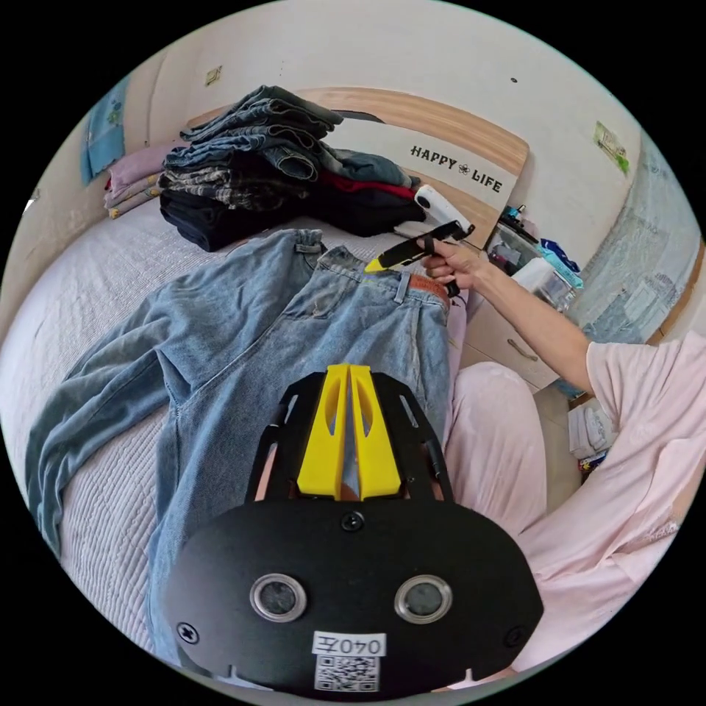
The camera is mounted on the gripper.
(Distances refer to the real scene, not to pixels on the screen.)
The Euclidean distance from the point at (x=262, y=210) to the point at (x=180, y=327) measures 0.482 m.
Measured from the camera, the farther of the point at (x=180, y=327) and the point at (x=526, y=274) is the point at (x=526, y=274).
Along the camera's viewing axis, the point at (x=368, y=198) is 0.548 m out.
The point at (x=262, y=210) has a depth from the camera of 0.492 m.
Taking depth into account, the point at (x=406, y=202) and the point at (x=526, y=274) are 0.570 m apart.
